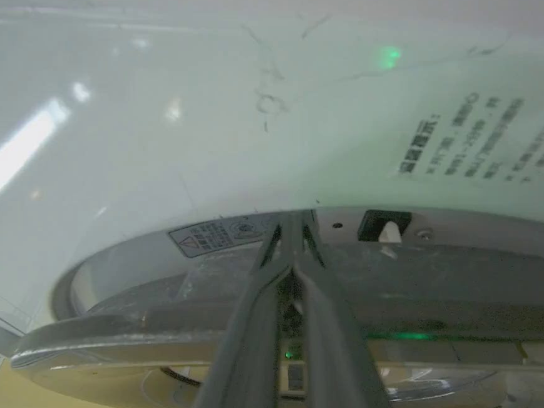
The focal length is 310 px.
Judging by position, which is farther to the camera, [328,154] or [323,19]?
[328,154]

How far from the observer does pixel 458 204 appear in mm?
107

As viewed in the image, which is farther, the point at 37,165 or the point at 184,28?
the point at 37,165

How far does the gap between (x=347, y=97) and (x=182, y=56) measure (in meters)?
0.04

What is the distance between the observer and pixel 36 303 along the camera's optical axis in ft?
0.67

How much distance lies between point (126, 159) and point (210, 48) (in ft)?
0.16

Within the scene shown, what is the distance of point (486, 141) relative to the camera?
0.294 ft

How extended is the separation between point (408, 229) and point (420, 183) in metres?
0.04

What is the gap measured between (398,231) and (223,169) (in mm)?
89

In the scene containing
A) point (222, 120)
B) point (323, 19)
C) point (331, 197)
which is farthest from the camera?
point (331, 197)

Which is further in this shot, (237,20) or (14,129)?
(14,129)

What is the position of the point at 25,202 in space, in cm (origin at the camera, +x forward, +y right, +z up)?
(12.2, -9.6, 0.1)

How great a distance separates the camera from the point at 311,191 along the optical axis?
10.8 centimetres

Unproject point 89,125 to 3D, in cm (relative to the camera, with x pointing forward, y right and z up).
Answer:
(9.2, -5.4, 2.3)

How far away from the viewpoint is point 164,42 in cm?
7.3

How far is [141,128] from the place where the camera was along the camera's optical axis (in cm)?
9.2

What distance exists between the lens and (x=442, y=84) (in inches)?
3.06

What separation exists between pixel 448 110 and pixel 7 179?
0.490ft

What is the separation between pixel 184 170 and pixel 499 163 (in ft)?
0.34

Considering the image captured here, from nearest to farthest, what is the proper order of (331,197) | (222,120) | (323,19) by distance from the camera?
1. (323,19)
2. (222,120)
3. (331,197)

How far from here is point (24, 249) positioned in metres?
0.15

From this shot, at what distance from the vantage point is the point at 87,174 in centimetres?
10.8

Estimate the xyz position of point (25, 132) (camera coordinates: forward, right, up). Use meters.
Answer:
(0.096, -0.076, 0.022)
